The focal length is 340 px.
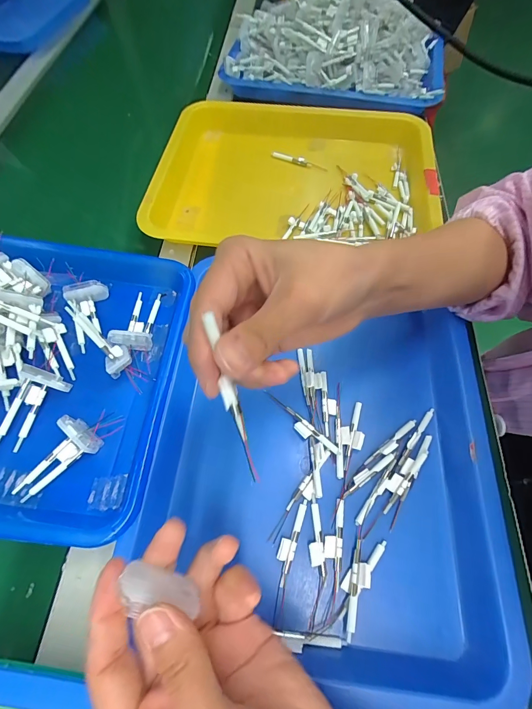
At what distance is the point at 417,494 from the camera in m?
0.28

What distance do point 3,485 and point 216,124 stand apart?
493 millimetres

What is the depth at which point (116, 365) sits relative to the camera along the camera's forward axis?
0.910 ft

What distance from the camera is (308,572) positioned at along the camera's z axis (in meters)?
0.24

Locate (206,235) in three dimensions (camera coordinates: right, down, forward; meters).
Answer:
(-0.065, -0.130, 0.368)

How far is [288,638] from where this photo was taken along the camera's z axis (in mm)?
224

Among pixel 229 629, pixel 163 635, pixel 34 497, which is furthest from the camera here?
pixel 34 497

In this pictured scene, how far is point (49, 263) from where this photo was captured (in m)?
0.33

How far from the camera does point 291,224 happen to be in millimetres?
394

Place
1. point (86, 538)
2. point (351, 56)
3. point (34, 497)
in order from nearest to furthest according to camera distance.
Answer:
point (86, 538), point (34, 497), point (351, 56)

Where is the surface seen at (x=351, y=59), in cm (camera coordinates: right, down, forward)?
(11.9, -41.2, 47.0)

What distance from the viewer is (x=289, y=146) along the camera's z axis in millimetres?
483

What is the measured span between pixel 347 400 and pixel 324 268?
0.557 feet

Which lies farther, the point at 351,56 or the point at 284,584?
the point at 351,56

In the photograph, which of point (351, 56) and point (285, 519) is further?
point (351, 56)

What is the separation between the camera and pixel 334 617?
9.15 inches

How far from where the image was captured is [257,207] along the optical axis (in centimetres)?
51.6

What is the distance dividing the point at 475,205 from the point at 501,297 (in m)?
0.08

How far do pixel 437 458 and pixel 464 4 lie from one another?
1045mm

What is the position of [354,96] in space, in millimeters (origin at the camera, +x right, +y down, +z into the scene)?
(126, -365, 476)

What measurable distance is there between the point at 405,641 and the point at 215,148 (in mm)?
577

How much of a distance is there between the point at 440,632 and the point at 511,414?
173 mm
